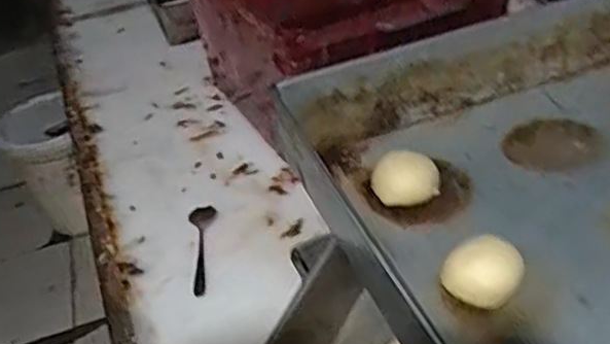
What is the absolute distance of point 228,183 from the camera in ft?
2.605

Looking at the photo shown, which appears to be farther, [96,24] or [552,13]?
[96,24]

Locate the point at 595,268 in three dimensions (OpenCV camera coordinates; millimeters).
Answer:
(187, 62, 430)

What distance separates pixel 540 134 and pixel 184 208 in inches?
15.13

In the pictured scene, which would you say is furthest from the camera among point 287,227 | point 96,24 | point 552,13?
point 96,24

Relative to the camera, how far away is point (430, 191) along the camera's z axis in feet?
1.657

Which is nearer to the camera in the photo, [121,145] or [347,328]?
[347,328]

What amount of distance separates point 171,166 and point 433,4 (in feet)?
1.151

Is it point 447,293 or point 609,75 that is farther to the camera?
point 609,75

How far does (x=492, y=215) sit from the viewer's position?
48.2cm

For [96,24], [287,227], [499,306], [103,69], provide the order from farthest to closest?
[96,24] → [103,69] → [287,227] → [499,306]

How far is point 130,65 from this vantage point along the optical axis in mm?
1034

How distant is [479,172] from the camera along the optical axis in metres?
0.517

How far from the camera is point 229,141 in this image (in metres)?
0.843

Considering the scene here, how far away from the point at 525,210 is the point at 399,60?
156 millimetres

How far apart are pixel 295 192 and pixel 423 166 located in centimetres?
26.4

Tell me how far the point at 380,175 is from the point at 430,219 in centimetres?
5.1

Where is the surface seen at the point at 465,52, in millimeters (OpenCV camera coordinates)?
(133, -99, 568)

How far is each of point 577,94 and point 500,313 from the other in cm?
26.5

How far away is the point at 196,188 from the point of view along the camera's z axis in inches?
31.10

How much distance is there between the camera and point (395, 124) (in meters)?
0.582

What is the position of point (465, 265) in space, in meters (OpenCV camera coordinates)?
(0.097, 0.056, 0.409)

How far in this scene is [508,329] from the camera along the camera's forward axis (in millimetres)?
394
